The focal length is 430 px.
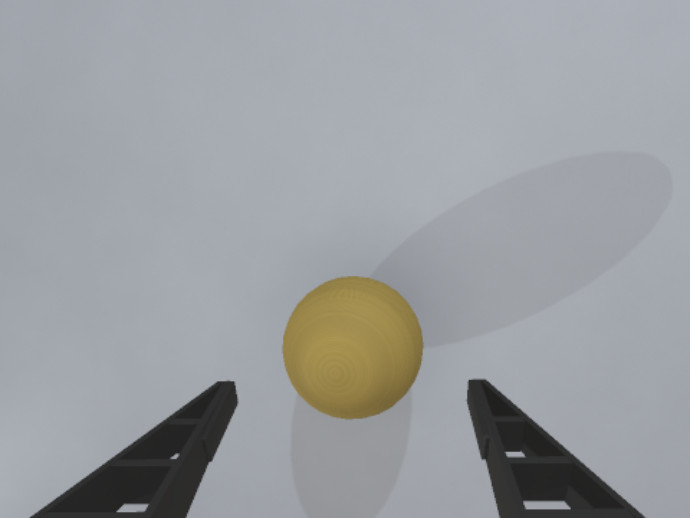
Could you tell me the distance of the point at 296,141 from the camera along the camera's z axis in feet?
0.652

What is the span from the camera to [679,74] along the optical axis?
15.7 centimetres

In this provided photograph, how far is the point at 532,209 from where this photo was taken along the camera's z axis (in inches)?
6.99

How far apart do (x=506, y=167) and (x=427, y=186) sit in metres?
0.034

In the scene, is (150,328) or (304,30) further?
(150,328)

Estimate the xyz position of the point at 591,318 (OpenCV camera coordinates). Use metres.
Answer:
(0.108, 0.026, 0.178)

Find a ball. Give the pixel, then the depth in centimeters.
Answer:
[352,347], 14.9 centimeters

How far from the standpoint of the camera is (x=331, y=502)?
223 millimetres

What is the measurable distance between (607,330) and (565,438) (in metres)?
0.054

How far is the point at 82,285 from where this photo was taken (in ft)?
0.784

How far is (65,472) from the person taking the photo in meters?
0.262

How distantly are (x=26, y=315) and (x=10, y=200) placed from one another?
2.44 inches

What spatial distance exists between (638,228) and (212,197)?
0.192 meters

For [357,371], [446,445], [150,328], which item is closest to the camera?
[357,371]

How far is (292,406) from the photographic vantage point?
22.0cm

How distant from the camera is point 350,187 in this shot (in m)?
0.196

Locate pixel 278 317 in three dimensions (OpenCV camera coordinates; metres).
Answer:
(-0.032, 0.028, 0.215)

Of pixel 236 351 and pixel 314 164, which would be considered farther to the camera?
pixel 236 351
